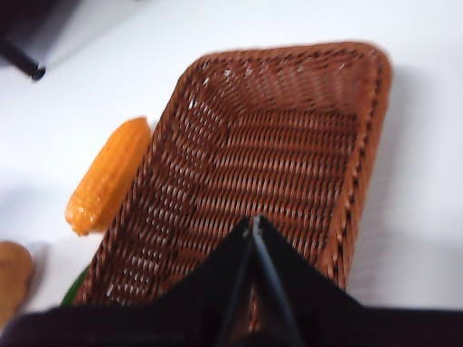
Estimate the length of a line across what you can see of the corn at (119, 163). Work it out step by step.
Real size ≈ 12.4 cm
Edge pixels: (77, 232), (146, 119)
Size in pixels = √((146 − 77)² + (232 − 119)²) = 132 px
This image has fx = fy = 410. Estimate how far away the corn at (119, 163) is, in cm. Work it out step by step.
Depth = focal length × real size ÷ size in pixels = 410 × 12.4 ÷ 132 = 38.5 cm
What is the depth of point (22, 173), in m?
0.516
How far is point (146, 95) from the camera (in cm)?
49.3
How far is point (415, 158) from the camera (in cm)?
31.3
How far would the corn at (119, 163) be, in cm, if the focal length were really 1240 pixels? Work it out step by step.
Depth = focal length × real size ÷ size in pixels = 1240 × 12.4 ÷ 132 = 116.5 cm
